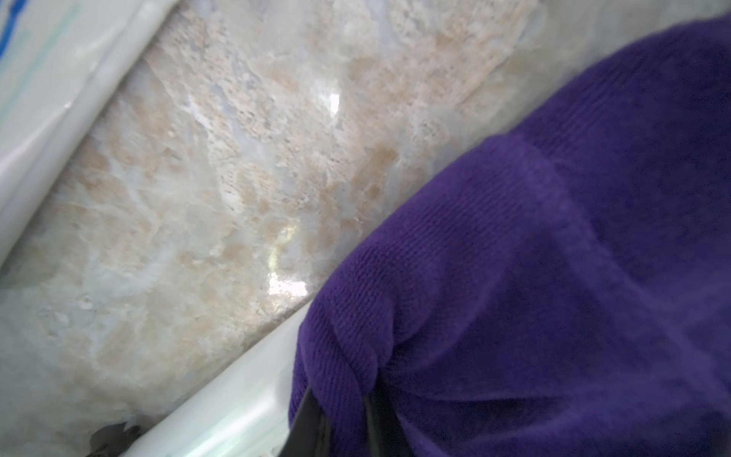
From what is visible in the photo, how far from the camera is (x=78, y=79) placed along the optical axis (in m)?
0.077

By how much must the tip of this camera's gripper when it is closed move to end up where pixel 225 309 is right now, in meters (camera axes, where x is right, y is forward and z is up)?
(-0.054, 0.012, 0.019)

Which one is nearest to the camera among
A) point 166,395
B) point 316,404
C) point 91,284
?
point 316,404

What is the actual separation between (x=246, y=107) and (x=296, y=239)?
0.043 meters

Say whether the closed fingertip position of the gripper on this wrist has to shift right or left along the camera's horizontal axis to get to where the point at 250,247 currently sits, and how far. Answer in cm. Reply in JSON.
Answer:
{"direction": "left", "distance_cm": 3.9}

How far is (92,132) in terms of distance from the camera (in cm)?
8.5

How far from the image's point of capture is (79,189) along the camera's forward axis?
3.61 inches

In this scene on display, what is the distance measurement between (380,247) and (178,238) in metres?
0.076

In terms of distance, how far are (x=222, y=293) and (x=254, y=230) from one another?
3.1 cm

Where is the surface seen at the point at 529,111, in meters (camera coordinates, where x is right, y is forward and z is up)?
(0.052, 0.075, 0.032)

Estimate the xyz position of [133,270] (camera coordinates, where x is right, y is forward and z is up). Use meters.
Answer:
(-0.088, 0.103, -0.016)

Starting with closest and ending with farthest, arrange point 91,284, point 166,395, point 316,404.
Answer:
point 316,404 → point 91,284 → point 166,395

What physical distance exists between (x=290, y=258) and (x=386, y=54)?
70 millimetres

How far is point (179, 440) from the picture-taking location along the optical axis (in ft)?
0.397

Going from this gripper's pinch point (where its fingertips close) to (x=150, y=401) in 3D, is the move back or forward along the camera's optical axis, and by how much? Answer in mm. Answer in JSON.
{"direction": "forward", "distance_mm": 34}

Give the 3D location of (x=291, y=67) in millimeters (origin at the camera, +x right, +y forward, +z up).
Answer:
(-18, 76, 45)

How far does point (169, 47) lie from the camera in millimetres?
75

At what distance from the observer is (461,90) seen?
7.5 cm

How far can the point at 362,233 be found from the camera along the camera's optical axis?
0.093 m

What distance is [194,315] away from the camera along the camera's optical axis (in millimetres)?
109

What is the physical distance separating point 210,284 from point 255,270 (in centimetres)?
2.0

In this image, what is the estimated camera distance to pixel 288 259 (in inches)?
3.84

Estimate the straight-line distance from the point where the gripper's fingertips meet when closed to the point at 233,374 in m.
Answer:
0.059

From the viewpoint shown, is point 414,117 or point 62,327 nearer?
point 414,117

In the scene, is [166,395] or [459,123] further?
[166,395]

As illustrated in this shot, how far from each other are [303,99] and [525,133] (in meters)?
0.067

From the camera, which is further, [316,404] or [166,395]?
[166,395]
